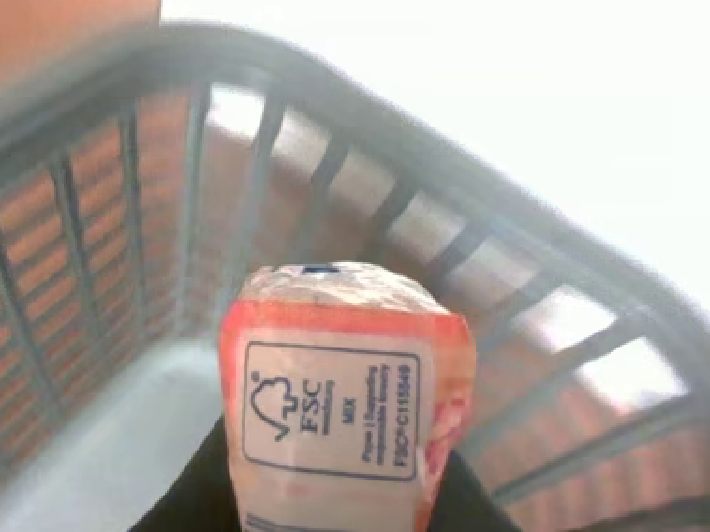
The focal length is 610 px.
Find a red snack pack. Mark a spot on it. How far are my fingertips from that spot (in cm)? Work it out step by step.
Where the fingertips would meet: at (308, 411), depth ≈ 9.5 cm
Red snack pack: at (345, 353), depth ≈ 6.2 cm
Forward = object depth - fingertip depth = 6.2 - 9.5 = -3.3 cm
Right of the fingertips ≈ 0.4 cm
Down from the fingertips ≈ -1.8 cm
Total distance = √(forward² + right² + down²) = √((-3.3)² + 0.4² + (-1.8)²) = 3.8 cm
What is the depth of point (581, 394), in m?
0.27
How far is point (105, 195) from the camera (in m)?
0.28
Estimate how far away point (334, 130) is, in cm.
28.0
